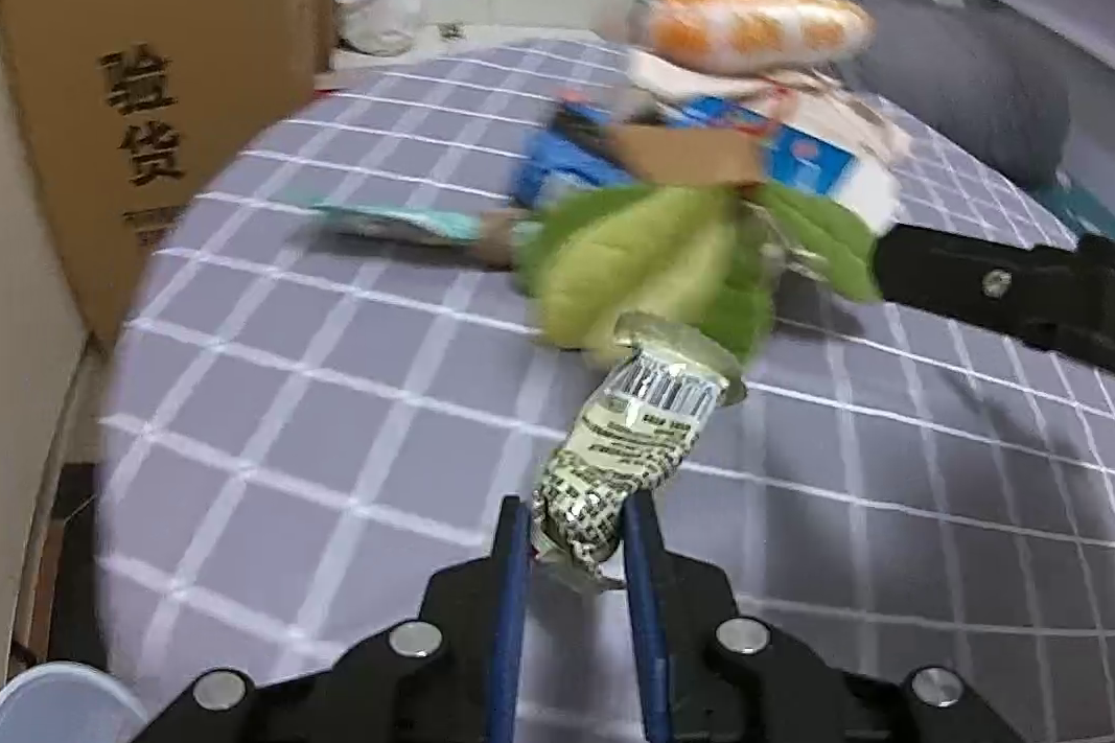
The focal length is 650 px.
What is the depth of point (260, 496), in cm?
14.8
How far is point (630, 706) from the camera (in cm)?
12.5
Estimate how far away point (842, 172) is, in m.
0.234
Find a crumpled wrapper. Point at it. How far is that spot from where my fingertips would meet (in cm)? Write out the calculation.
Where the fingertips would meet: pixel (569, 520), depth ≈ 13.1 cm
Crumpled wrapper: pixel (629, 449), depth ≈ 13.2 cm
Forward = object depth - fingertip depth = 13.2 - 13.1 = 0.1 cm
Right of the fingertips ≈ 1.2 cm
Down from the fingertips ≈ -1.5 cm
Straight-line distance = √(forward² + right² + down²) = √(0.1² + 1.2² + (-1.5)²) = 1.9 cm
